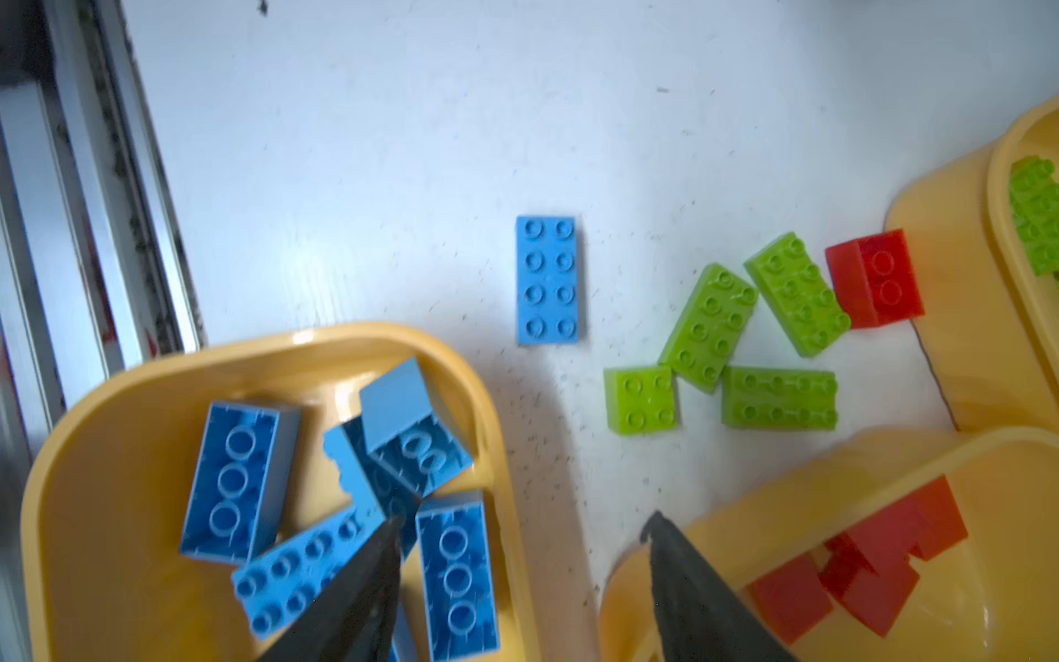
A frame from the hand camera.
If I want a cropped picture showing the red brick at (875, 277) without the loose blue brick at (547, 279), should I cut from the left or right side?
1: right
2: left
2

To bring the loose blue brick at (547, 279) toward the red brick at (875, 277), should the gripper drag it rightward in the image?
1: no
2: yes
2

